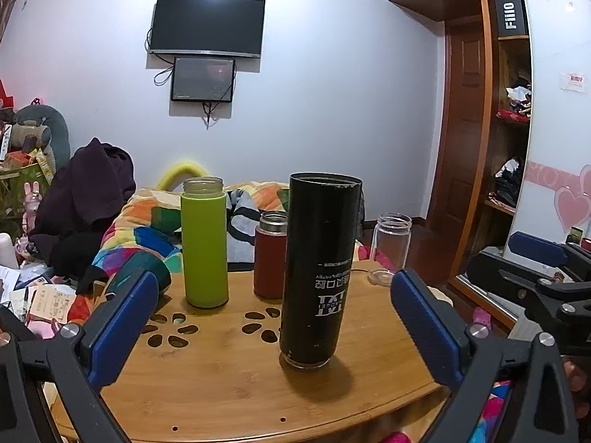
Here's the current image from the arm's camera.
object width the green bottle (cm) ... 6.1
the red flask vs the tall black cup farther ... red flask
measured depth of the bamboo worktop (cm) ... 22.8
